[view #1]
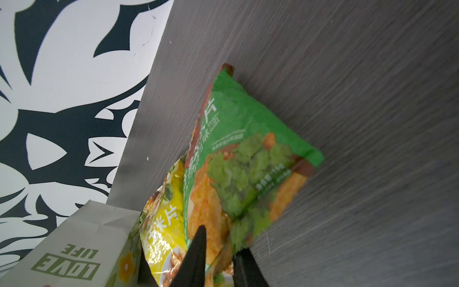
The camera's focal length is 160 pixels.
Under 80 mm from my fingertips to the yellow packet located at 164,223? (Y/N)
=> N
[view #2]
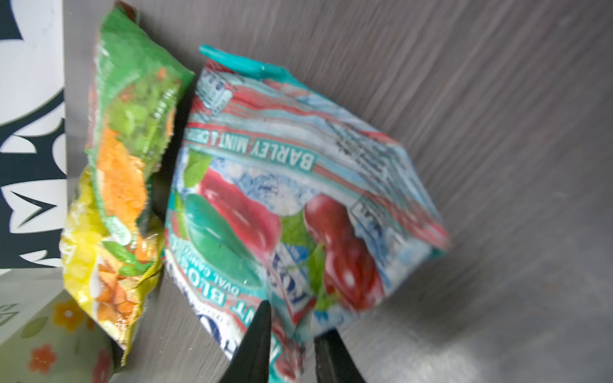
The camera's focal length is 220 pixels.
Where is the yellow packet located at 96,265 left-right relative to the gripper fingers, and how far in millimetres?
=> Left: 164 mm
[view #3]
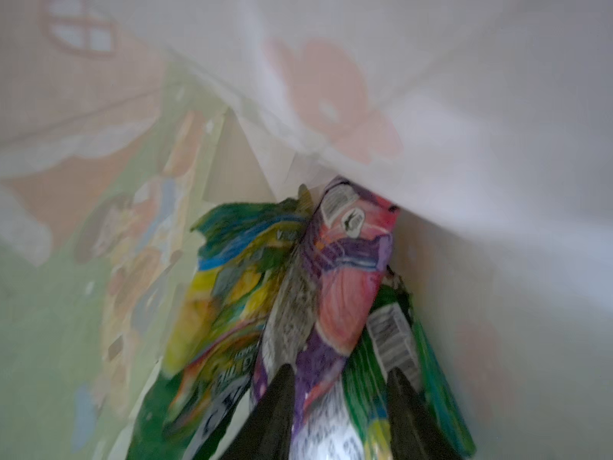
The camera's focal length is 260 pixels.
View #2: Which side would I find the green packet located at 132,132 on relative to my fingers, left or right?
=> Left
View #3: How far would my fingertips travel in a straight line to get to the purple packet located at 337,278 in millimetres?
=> About 37 mm
